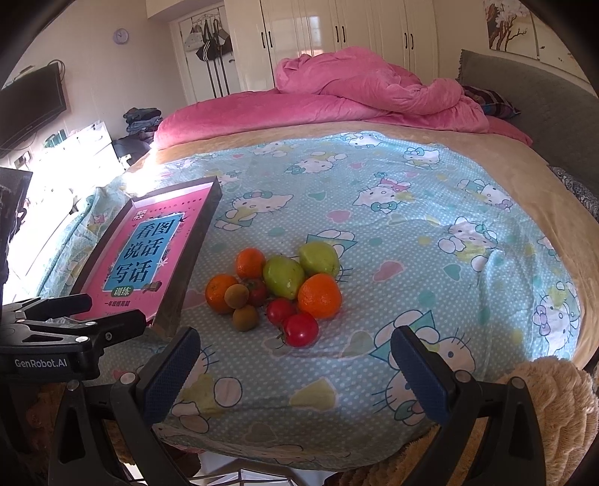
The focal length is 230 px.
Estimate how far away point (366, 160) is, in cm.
43.6
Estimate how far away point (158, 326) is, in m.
0.195
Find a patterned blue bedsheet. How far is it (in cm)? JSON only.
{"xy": [440, 254], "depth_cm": 24.2}
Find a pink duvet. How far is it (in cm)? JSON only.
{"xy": [348, 85], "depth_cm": 60.7}
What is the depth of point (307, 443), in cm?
14.7
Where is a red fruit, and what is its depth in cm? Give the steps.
Location: (300, 328)
Edges: (284, 332), (318, 327)
Size in pixels = sqrt((318 - 284)^2 + (332 - 327)^2) = 34 px
Actual size: about 2.9 cm
Distance from the camera = focal length * actual size / size in pixels = 230 * 2.9 / 34 = 19.6 cm
